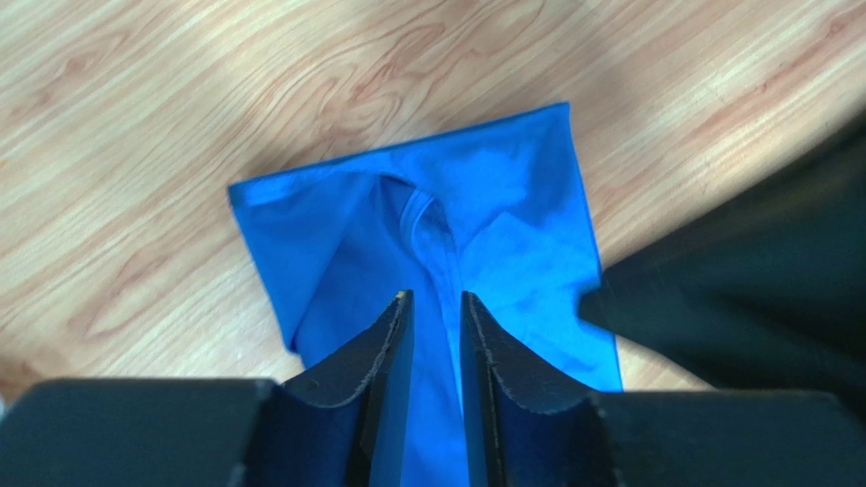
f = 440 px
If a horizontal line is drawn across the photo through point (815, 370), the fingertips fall above it.
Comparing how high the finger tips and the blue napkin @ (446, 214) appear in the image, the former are lower.
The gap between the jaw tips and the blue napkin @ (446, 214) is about 3 in.
